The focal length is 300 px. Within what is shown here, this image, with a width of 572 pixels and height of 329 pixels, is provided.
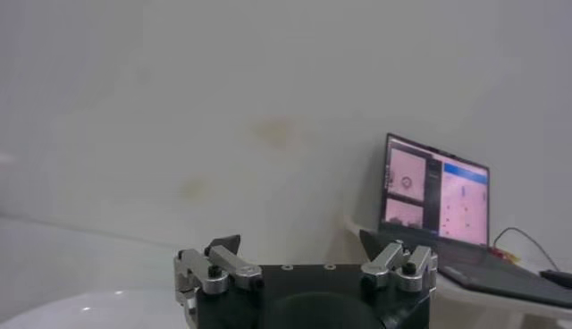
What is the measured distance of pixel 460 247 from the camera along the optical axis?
2.501 feet

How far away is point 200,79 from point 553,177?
114.2cm

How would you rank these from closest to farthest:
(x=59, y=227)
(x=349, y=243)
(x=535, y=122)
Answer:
(x=59, y=227)
(x=349, y=243)
(x=535, y=122)

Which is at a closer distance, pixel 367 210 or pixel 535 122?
pixel 367 210

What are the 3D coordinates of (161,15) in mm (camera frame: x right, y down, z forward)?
(-289, -351, 665)

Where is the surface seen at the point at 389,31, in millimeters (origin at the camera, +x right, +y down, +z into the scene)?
(273, -373, 792)

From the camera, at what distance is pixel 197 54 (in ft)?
2.25

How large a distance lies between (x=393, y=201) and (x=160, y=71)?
2.086ft

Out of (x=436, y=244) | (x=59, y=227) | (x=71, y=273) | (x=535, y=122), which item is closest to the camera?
(x=71, y=273)

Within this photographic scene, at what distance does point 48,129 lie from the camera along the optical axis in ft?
2.03

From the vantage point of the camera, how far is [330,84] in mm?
763

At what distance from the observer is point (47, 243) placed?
53.7cm

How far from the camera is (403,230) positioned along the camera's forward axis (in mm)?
721

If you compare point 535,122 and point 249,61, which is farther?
point 535,122

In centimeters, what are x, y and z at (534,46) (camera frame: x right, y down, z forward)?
(76.5, -38.3, 90.8)

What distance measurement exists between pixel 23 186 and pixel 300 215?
614 millimetres

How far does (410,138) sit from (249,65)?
48.4 cm

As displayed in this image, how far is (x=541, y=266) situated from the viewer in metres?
0.94

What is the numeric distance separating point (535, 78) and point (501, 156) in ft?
0.90

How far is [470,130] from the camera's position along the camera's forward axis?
879mm

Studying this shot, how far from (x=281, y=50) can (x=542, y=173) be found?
931mm

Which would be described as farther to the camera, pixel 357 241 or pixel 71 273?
pixel 357 241

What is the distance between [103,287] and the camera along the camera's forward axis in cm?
45.4
